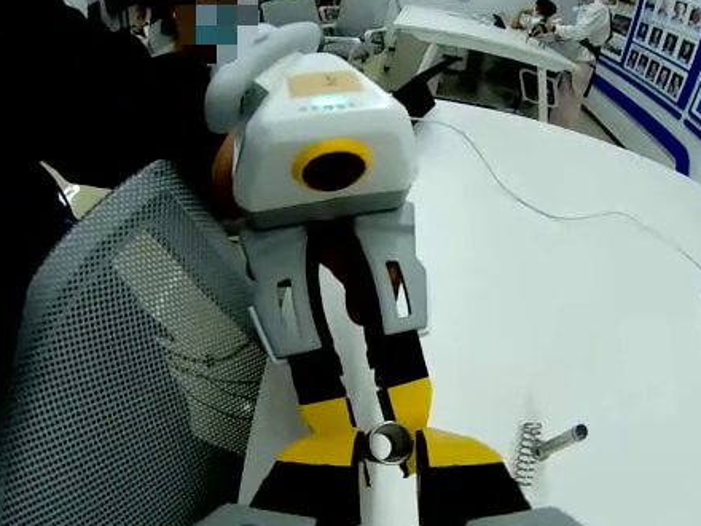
Q: what is distance of pixel [496, 270] to the camera
I need it in inches. Number only.
A: 13
Q: More than 52 inches between the camera and pixel [505, 115]? Yes or no?
A: No.
Q: How far from the camera would you say pixel [249, 456] is, in inches? Number only.
A: 8
Q: Nearer to camera: pixel [379, 190], or pixel [255, 475]?
A: pixel [379, 190]
Q: Judging from the image, how far is pixel [249, 456] from pixel [505, 115], in inches? Number only.
A: 29
Q: is the camera less than 40 inches away from pixel [555, 166]
Yes or no?
A: Yes.
